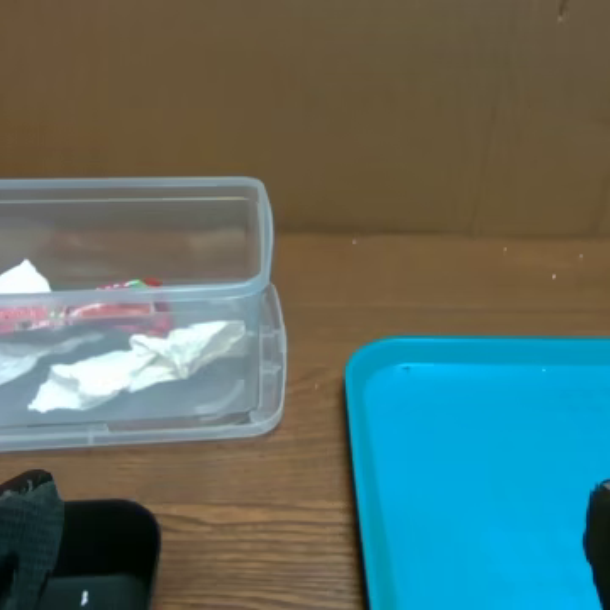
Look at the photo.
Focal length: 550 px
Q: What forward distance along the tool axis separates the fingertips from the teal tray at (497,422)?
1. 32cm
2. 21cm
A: 2
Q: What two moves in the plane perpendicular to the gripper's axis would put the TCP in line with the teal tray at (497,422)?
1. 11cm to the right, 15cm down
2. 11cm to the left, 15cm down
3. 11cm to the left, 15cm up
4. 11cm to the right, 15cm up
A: 1
